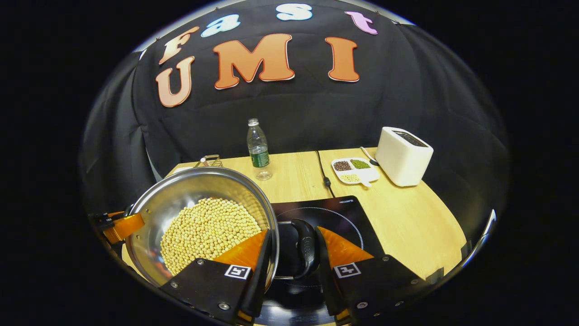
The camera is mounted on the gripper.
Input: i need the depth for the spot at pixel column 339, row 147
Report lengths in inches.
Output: About 30.0 inches.
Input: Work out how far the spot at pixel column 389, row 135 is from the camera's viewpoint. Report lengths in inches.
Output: About 16.6 inches.
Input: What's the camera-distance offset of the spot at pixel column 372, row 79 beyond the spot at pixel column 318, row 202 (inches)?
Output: About 7.5 inches.
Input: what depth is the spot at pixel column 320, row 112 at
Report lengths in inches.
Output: About 25.2 inches.
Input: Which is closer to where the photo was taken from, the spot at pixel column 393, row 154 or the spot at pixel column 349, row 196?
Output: The spot at pixel column 349, row 196.
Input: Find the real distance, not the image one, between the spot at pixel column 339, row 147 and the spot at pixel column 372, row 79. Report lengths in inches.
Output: About 18.9 inches.
